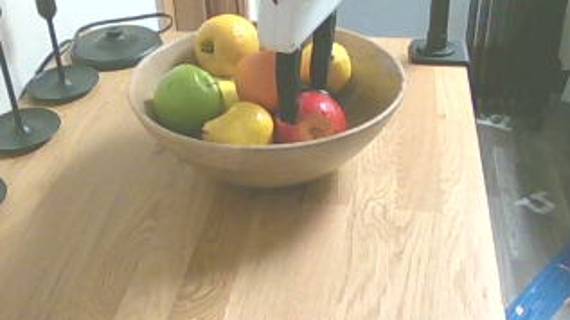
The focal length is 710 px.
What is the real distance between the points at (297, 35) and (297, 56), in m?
0.041
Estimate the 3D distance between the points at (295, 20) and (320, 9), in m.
0.074
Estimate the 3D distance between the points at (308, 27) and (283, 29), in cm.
4.7
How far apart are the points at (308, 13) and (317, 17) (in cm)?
3.0
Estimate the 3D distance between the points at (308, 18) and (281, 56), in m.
0.049
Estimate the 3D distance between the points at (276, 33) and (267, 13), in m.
0.020
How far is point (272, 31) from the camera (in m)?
0.644
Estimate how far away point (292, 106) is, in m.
0.730
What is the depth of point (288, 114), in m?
0.738
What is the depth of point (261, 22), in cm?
64.6
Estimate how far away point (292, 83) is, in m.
0.712
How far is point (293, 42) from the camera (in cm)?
64.9
